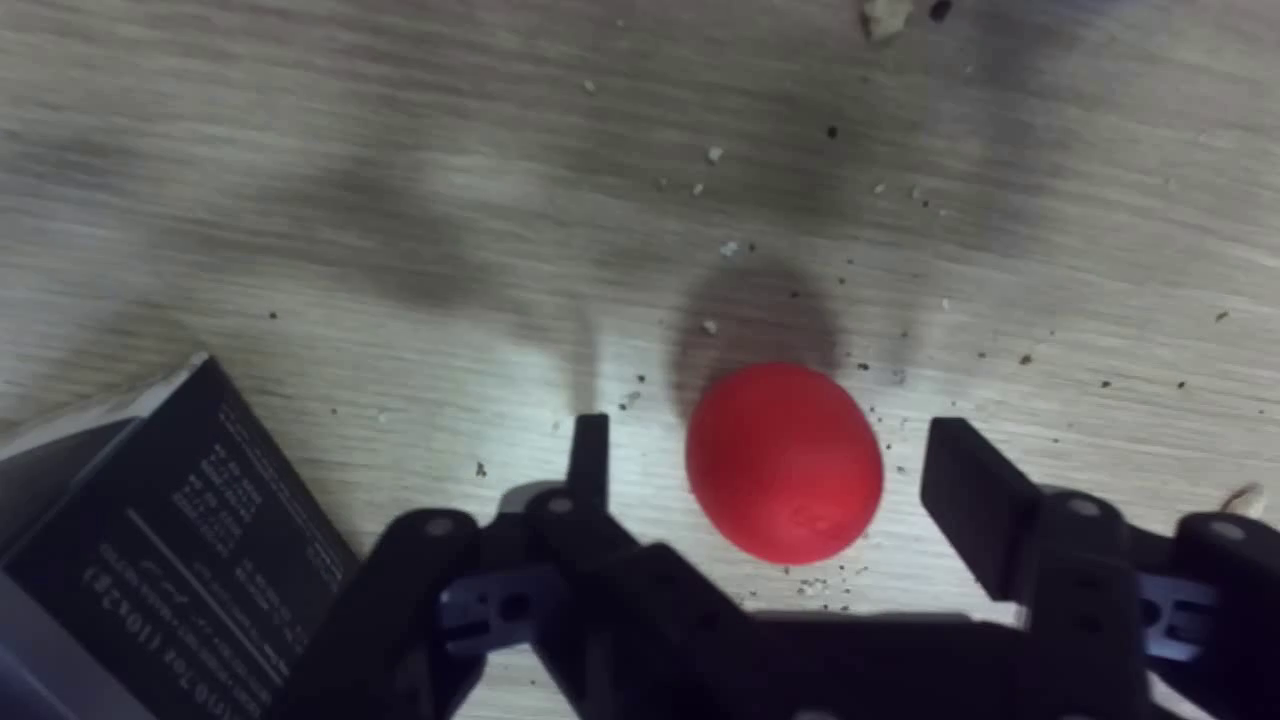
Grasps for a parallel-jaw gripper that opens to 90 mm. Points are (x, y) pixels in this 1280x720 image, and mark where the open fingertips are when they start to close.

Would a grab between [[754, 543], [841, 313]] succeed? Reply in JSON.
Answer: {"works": true}

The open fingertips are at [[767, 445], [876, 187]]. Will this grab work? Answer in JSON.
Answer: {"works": false, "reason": "finger_hits_object"}

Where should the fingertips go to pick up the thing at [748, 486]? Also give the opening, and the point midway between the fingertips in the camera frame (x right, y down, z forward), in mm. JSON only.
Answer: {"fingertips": [[647, 493], [885, 366]], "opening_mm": 64, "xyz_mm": [30, 16, 173]}

